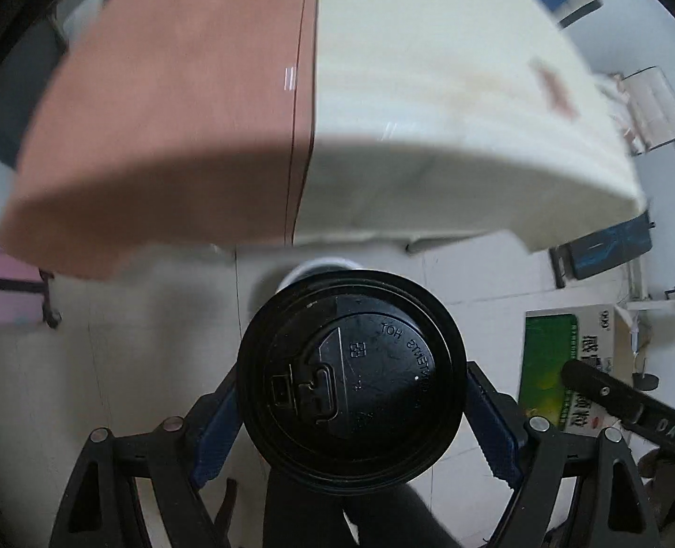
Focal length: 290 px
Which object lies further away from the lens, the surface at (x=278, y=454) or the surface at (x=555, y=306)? the surface at (x=555, y=306)
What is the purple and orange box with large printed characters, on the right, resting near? The box with large printed characters on the right is green and white, not purple and orange.
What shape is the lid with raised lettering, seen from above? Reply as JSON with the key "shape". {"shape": "round"}
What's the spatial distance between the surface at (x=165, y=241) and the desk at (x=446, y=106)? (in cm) around 31.0 centimetres
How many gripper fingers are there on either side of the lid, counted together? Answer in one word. Two
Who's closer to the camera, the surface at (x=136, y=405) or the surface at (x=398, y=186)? the surface at (x=398, y=186)
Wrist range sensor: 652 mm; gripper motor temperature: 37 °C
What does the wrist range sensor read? 652 mm
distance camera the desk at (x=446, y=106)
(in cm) around 17.9 centimetres
